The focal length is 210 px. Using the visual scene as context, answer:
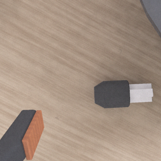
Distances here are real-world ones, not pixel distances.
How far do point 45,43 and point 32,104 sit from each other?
41 millimetres

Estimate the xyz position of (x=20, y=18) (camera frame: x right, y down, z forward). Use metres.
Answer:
(-0.039, -0.041, 0.140)

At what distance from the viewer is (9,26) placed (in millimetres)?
140

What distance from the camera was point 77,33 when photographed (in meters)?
0.139

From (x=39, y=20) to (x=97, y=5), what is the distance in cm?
3.9

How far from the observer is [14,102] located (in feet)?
0.456

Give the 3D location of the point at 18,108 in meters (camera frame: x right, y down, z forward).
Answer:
(-0.040, 0.018, 0.139)

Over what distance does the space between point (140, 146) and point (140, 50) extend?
0.065 m

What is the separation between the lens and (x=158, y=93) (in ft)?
0.448

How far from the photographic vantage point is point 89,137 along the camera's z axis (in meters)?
0.137

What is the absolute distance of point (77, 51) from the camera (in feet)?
0.455

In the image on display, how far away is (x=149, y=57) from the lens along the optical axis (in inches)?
5.40

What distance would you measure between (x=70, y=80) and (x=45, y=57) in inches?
0.90

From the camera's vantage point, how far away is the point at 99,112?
0.451 ft
